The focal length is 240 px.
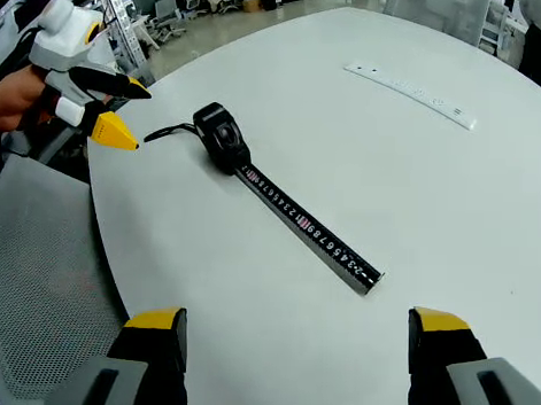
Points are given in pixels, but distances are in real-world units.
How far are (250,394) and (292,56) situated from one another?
646 mm

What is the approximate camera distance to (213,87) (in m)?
0.499

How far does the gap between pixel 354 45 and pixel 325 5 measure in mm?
4494

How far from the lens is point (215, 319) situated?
0.769 feet

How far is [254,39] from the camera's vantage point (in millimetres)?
646

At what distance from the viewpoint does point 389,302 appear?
8.25 inches

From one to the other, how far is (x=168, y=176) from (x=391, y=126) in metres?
0.361

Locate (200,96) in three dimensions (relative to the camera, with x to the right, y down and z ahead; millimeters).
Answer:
(-158, -230, 486)

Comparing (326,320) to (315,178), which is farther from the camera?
(315,178)

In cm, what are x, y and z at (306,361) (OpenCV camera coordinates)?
(3.1, 15.3, 19.6)

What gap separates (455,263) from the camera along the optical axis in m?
0.210

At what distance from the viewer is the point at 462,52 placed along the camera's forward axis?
47.7cm

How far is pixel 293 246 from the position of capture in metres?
0.264

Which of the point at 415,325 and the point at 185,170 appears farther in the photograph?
the point at 185,170

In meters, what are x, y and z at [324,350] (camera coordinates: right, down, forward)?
(0.049, 0.142, 0.198)

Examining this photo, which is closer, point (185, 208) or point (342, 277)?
point (342, 277)

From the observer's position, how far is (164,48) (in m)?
3.492

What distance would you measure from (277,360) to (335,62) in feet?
1.858

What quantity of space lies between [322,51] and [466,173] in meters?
0.457

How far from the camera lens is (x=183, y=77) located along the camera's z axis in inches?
22.79

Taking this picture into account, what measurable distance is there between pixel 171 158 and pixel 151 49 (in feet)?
15.910

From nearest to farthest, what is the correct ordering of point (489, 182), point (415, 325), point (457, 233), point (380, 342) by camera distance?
point (415, 325)
point (380, 342)
point (457, 233)
point (489, 182)

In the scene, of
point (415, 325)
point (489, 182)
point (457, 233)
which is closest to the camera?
point (415, 325)
